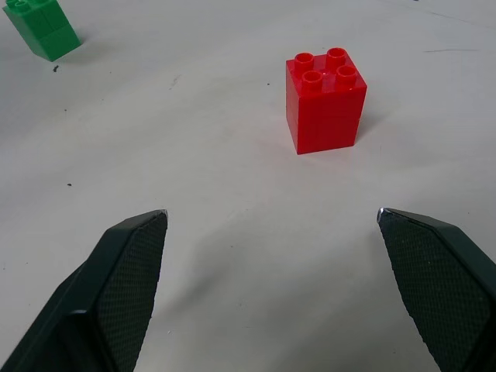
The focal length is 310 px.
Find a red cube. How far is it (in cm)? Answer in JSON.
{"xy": [325, 100], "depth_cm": 13.6}
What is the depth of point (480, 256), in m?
0.067
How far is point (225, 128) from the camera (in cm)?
17.6
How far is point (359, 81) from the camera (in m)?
0.136
